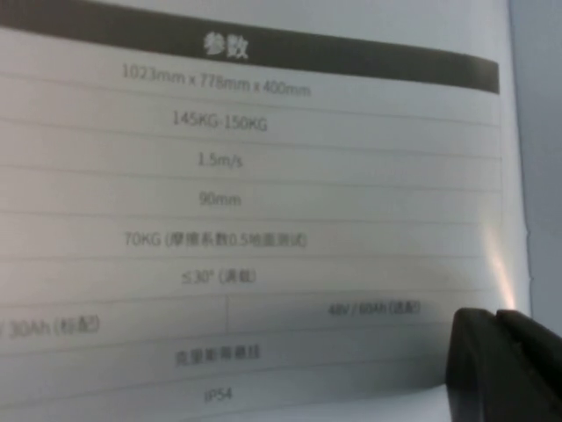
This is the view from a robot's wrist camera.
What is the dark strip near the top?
A printed header bar
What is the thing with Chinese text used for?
It is used to list a product's technical specifications.
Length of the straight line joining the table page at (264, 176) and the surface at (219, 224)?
About 0.016 metres.
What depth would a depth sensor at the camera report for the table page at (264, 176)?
About 0.125 metres.
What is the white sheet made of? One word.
Paper
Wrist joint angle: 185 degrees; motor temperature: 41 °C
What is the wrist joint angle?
185 degrees
